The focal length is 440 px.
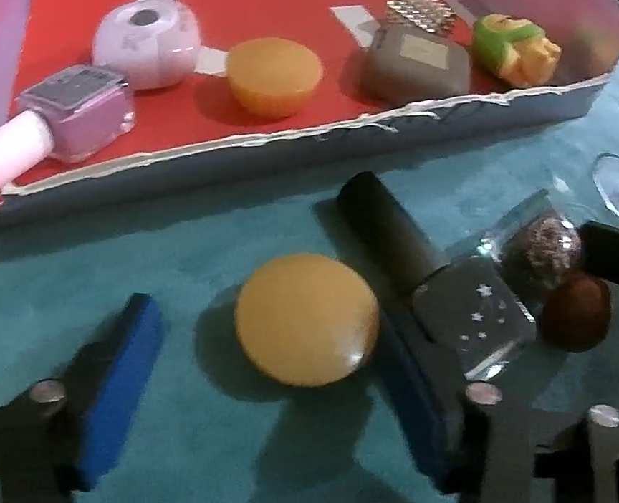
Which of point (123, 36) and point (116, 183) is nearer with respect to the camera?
point (116, 183)

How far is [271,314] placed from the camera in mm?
111

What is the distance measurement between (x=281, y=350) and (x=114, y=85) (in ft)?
0.331

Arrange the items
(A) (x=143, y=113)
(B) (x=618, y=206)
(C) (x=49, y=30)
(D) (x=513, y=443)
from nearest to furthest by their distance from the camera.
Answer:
(D) (x=513, y=443), (B) (x=618, y=206), (A) (x=143, y=113), (C) (x=49, y=30)

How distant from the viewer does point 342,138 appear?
0.128 metres

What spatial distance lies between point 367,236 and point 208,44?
0.409 feet

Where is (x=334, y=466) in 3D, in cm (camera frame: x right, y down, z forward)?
(0.8, 5.8, 10.9)

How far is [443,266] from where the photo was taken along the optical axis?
0.418ft

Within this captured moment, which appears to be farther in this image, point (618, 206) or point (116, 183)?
point (618, 206)

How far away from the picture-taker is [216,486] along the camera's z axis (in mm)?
101

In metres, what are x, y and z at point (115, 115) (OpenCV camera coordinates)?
(-0.066, -0.046, 0.135)

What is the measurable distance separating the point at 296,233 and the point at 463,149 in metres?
0.086

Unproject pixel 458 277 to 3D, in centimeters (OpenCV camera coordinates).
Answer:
(4.2, 0.8, 12.1)

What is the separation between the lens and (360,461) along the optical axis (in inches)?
4.35

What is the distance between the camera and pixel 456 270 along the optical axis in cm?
12.3

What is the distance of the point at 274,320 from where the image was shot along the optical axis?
0.110 meters

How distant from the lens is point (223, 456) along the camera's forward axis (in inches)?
4.15

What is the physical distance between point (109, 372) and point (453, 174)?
0.468 ft

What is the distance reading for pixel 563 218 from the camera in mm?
135

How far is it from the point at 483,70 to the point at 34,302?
8.96 inches

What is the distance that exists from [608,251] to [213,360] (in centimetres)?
13.3

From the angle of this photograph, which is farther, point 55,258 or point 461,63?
point 461,63

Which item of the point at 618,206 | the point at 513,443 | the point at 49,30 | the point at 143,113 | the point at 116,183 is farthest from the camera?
the point at 49,30
